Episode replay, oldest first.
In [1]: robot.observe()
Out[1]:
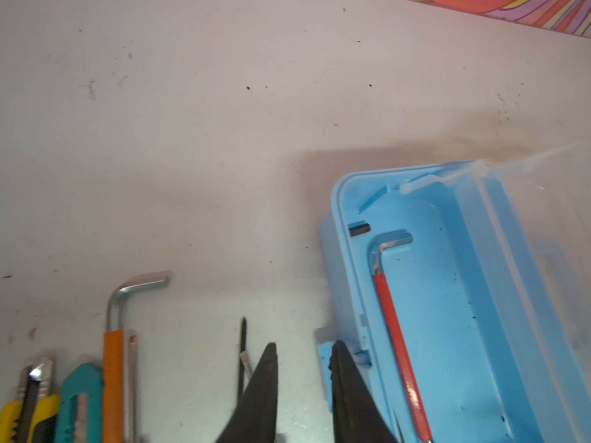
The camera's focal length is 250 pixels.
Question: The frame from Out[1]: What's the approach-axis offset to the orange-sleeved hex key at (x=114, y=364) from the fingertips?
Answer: The orange-sleeved hex key at (x=114, y=364): 5.3 cm.

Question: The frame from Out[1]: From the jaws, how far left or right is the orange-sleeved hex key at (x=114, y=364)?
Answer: Best guess: 13.1 cm left.

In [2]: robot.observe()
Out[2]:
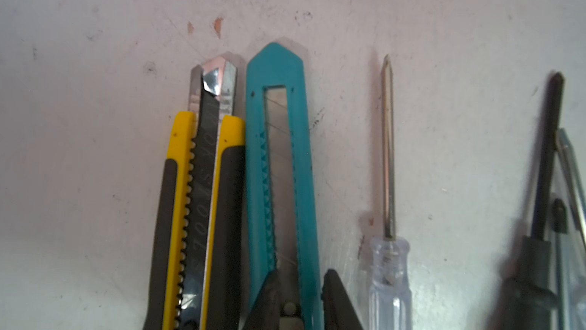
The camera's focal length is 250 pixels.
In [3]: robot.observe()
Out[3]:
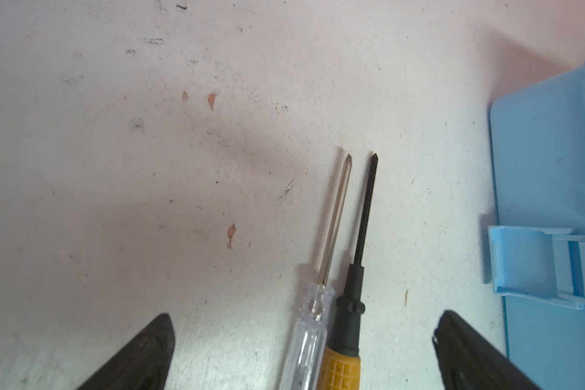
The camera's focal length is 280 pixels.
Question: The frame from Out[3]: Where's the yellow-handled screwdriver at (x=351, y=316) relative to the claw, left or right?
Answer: Going by the photo, right.

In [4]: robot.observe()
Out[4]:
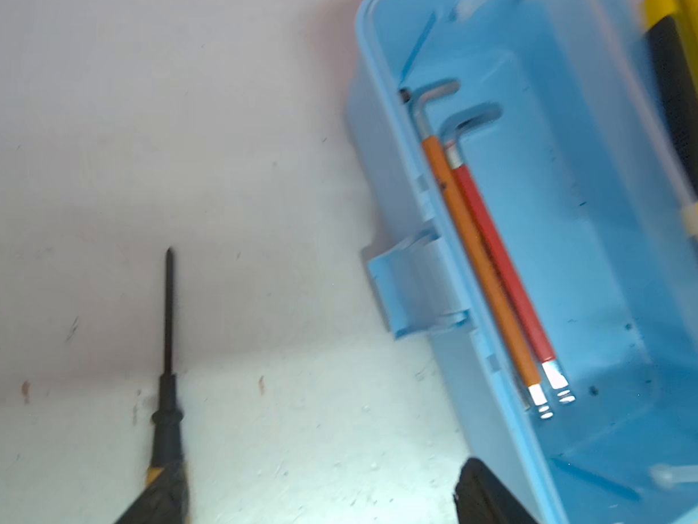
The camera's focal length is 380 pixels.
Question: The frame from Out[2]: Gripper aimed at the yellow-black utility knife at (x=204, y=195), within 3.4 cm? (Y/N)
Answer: N

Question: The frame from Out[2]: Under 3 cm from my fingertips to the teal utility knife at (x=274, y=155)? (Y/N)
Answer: N

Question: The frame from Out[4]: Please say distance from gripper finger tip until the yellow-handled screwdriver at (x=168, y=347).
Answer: Around 14.3 cm to the yellow-handled screwdriver at (x=168, y=347).

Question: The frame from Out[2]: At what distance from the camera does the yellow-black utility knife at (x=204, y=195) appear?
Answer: Estimated at 10.1 cm.

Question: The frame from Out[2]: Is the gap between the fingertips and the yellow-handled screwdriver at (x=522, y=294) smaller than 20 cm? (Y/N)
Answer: Y

